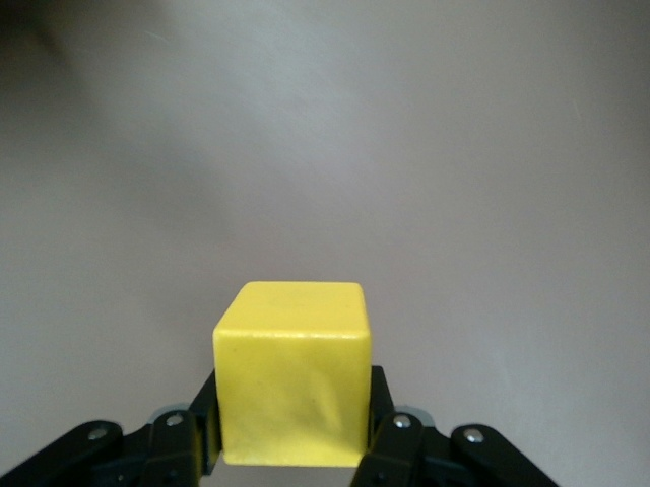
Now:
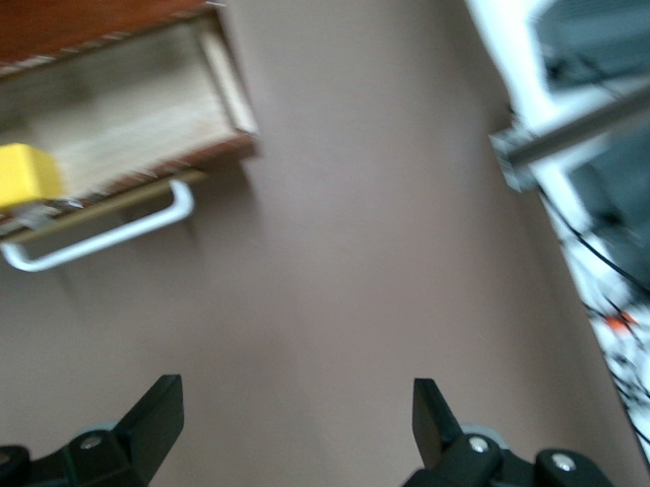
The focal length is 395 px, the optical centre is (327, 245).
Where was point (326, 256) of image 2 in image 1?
[288, 37]
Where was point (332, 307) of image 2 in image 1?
[320, 122]
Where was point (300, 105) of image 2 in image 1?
out of view
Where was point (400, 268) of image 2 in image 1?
[419, 30]
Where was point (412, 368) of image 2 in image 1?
[476, 194]
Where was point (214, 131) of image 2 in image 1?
out of view
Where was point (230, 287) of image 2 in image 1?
[143, 128]
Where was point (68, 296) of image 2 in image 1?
out of view
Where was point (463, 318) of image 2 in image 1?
[544, 91]
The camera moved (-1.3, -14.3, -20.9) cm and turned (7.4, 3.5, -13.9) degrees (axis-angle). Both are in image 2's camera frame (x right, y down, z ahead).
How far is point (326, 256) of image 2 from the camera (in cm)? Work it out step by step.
In image 1: (288, 37)
Lens distortion: small
Without the rotation = (288, 37) rotated by (-7.4, -3.5, 13.9) degrees = (309, 91)
Disparity in y = 91 - 256 = -165 px
Pixels from centre = 91 - 245 = -154 px
Depth = (focal length * move down - pixels from centre * move ahead) / disparity = (395 * (-14.3) - (-154) * (-20.9)) / (-165) = (-5648.5 - 3218.6) / (-165) = -8867.1 / (-165) = 53.7 cm
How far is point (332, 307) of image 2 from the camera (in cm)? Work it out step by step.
In image 1: (320, 122)
Lens distortion: small
Without the rotation = (320, 122) rotated by (-7.4, -3.5, 13.9) degrees = (319, 175)
Disparity in y = 175 - 307 = -132 px
Pixels from centre = 175 - 245 = -70 px
Depth = (focal length * move down - pixels from centre * move ahead) / disparity = (395 * (-14.3) - (-70) * (-20.9)) / (-132) = (-5648.5 - 1463) / (-132) = -7111.5 / (-132) = 53.9 cm
